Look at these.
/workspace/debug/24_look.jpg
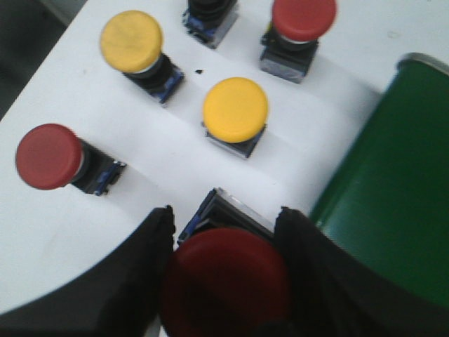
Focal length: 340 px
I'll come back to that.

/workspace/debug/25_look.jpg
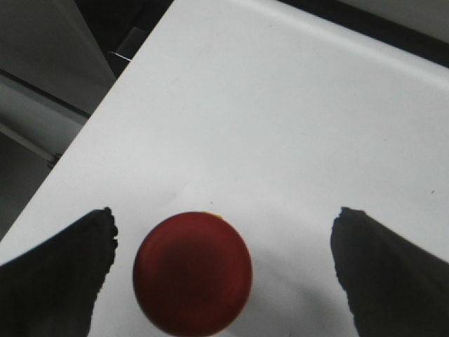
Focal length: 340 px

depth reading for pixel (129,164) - 20.0 centimeters.
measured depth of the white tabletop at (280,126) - 20.9 centimeters.
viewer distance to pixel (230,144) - 20.5 centimeters.
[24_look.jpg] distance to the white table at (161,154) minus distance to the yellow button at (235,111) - 6.0 centimeters.
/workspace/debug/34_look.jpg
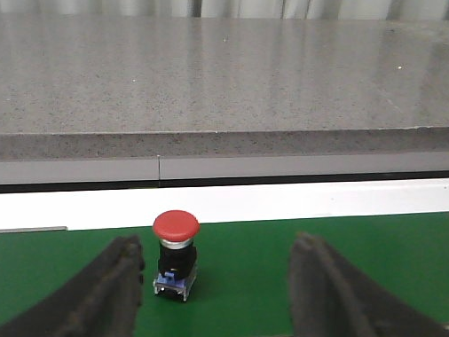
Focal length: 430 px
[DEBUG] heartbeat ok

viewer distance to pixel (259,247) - 45.1 centimeters.
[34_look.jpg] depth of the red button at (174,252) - 36.5 centimeters.
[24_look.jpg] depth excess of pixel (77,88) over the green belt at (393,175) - 8.1 centimeters.
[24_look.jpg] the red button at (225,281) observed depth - 9.9 centimeters.
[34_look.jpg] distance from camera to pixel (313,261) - 10.4 centimeters.
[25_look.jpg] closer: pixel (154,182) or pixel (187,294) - Pixel (187,294).
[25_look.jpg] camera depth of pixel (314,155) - 20.3 centimeters.
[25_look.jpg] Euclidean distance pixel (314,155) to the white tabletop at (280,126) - 2.7 centimeters.
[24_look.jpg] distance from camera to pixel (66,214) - 27.7 centimeters.
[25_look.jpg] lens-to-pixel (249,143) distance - 20.5 centimeters.
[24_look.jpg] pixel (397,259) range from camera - 20.2 centimeters.
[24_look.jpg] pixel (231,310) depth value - 9.8 centimeters.
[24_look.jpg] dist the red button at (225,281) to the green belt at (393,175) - 15.2 centimeters.
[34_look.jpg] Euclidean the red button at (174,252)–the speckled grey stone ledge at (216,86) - 42.7 centimeters.
